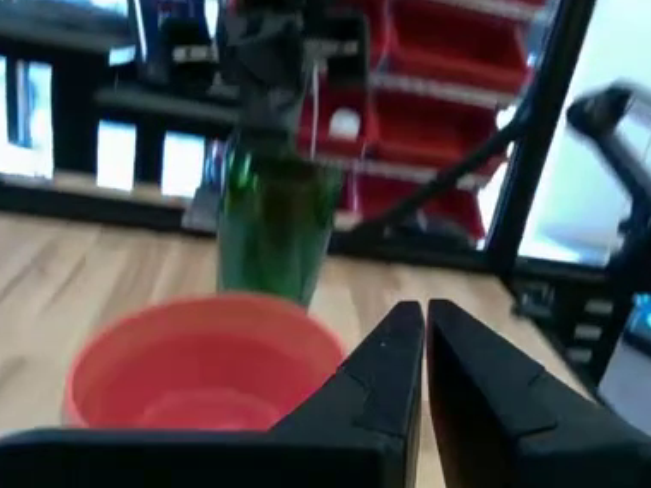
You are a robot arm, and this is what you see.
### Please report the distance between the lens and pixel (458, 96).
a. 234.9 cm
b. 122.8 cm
a

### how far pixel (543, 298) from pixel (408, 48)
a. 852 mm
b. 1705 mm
b

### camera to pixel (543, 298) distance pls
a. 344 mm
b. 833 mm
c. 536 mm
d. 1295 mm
b

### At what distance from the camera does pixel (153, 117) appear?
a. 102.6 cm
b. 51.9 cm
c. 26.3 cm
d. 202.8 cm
a

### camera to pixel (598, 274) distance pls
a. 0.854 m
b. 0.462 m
a

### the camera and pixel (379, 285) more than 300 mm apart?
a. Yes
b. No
a

